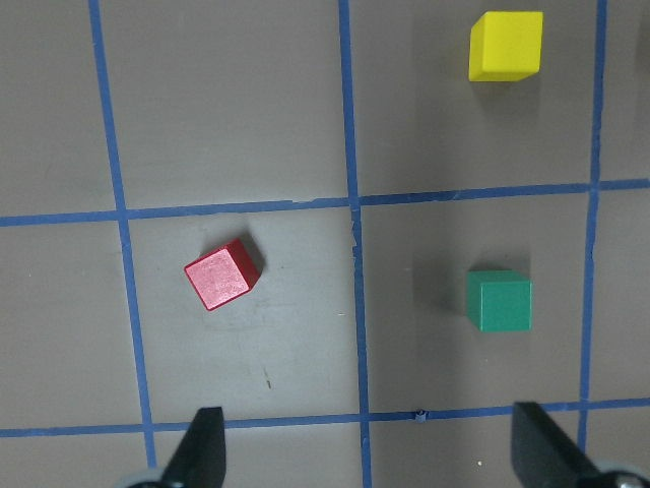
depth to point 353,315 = 19.7 in.
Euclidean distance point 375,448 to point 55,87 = 19.7 in.
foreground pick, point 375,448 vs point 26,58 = Point 26,58.
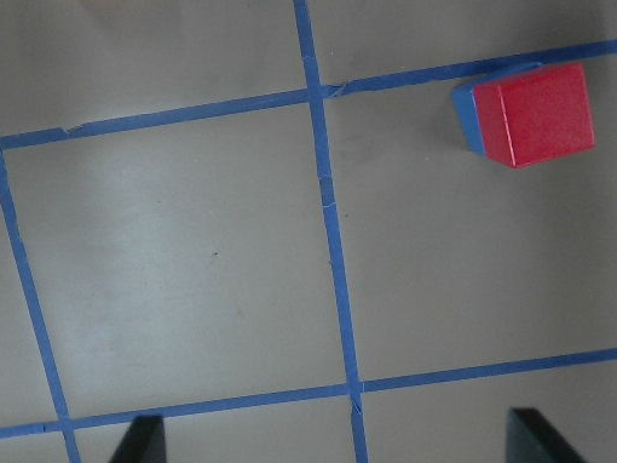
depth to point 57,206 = 16.8 in.
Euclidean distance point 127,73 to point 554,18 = 12.1 in.
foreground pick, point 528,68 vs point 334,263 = Point 528,68.
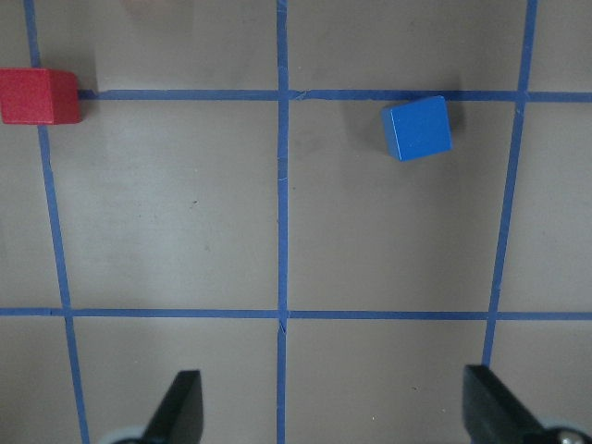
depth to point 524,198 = 17.8 in.
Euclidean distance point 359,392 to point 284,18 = 16.6 in.
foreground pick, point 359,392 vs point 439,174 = Point 439,174.
